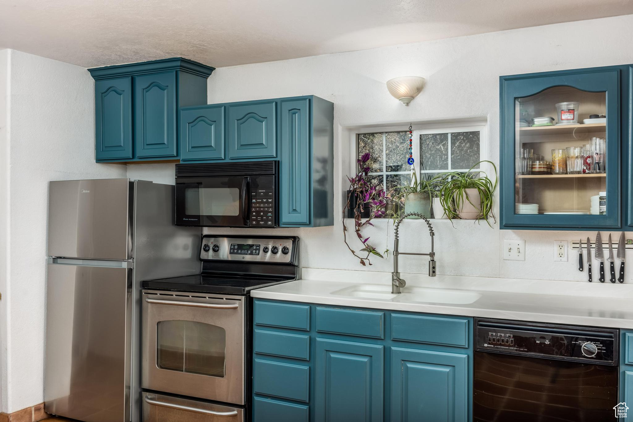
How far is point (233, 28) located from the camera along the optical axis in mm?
2758

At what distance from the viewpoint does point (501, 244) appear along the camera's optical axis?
2824mm

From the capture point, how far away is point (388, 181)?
127 inches

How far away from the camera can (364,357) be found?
8.23 ft

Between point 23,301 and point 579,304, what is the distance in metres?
3.14

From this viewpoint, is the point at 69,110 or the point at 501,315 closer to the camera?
the point at 501,315

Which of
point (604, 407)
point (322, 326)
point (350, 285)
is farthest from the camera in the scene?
point (350, 285)

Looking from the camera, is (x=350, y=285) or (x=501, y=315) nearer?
(x=501, y=315)

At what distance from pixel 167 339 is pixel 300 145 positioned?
4.46 feet

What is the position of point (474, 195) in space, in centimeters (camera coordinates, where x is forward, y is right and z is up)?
(284, 87, 9)

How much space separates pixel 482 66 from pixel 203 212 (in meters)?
1.85

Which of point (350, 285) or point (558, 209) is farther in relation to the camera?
point (350, 285)

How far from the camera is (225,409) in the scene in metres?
2.79

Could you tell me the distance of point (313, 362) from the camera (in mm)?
2633

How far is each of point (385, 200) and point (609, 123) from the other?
4.22 feet

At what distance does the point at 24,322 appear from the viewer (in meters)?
3.17

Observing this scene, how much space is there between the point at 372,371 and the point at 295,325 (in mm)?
459

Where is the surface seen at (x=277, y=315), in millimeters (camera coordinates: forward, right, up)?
(2717, -204, -553)

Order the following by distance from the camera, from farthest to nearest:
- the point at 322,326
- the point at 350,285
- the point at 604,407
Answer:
the point at 350,285, the point at 322,326, the point at 604,407

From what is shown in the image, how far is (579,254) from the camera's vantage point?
8.71 ft

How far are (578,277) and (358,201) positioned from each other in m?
1.28

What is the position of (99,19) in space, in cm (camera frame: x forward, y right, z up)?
(262, -110, 97)

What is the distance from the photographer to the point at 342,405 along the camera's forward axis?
2.56 meters
